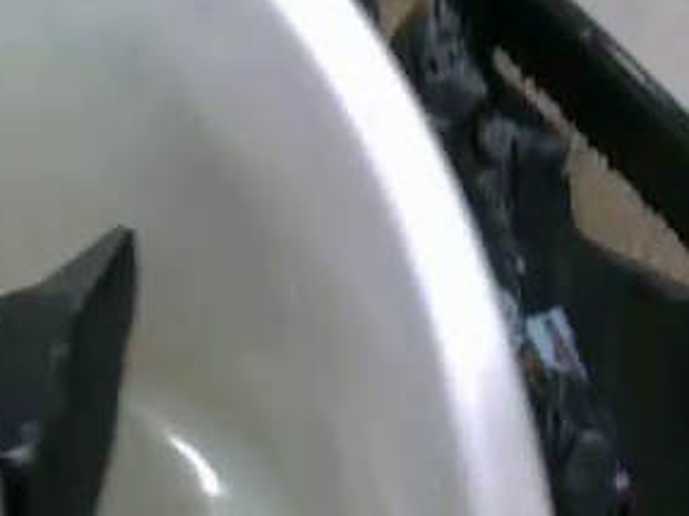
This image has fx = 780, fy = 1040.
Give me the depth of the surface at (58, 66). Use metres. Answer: 0.16m, roughly.
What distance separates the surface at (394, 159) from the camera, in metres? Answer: About 0.12m.
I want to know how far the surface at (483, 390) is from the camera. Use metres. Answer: Approximately 0.11m.
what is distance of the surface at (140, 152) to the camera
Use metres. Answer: Close to 0.17m.
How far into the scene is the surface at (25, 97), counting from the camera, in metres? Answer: Estimated at 0.17m.
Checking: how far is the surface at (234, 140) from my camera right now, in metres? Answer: Looks like 0.15m.
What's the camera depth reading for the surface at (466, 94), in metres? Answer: It's about 0.42m away.
